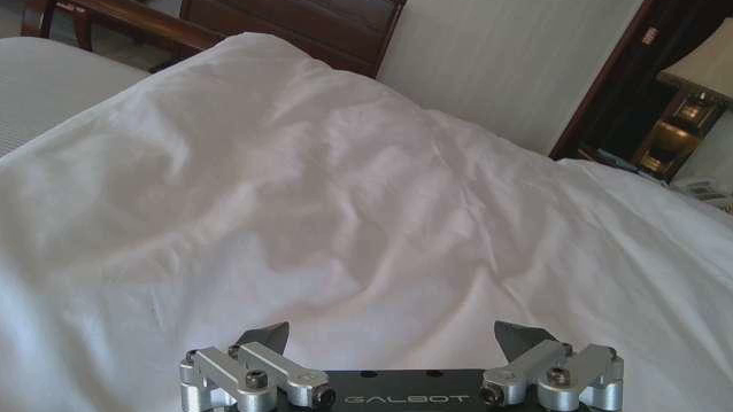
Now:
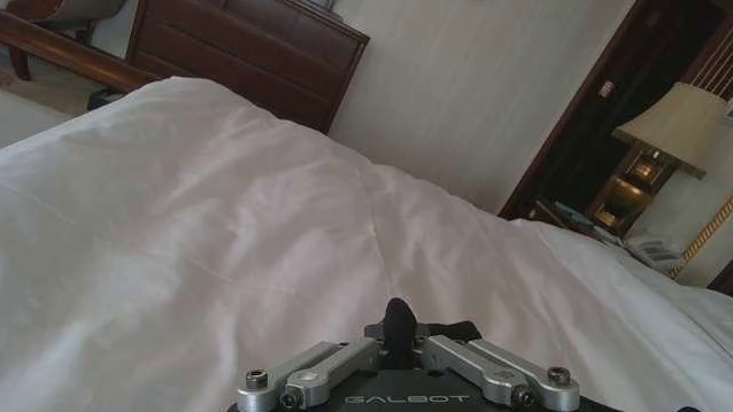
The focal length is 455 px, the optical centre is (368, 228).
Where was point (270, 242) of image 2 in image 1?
[358, 152]
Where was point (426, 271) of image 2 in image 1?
[487, 184]
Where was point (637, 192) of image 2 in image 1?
[683, 135]
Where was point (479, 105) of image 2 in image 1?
[517, 61]
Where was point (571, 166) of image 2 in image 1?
[613, 119]
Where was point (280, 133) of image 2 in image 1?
[343, 78]
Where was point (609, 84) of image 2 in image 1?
[653, 31]
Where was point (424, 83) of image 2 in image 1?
[461, 42]
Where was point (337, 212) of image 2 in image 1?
[405, 136]
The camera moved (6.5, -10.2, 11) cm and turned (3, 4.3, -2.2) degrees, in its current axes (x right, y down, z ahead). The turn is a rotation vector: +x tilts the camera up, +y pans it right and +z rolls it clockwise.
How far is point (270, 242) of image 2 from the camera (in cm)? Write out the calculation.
Match in image 1: (358, 152)
Lens distortion: small
With the camera's turn undone = (358, 152) rotated by (-3, -4.3, 2.2) degrees = (326, 175)
Disparity in y = 175 - 242 = -67 px
Pixels from centre = 175 - 228 = -53 px
Depth = (focal length · move down - pixels from centre · move ahead) / disparity = (455 · (-10.2) - (-53) · 11) / (-67) = (-4641 - (-583)) / (-67) = -4058 / (-67) = 60.6 cm
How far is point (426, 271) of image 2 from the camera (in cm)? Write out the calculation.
Match in image 1: (487, 184)
Lens distortion: small
With the camera's turn undone = (487, 184) rotated by (-3, -4.3, 2.2) degrees = (452, 212)
Disparity in y = 212 - 271 = -59 px
Pixels from centre = 212 - 228 = -16 px
Depth = (focal length · move down - pixels from centre · move ahead) / disparity = (455 · (-10.2) - (-16) · 11) / (-59) = (-4641 - (-176)) / (-59) = -4465 / (-59) = 75.7 cm
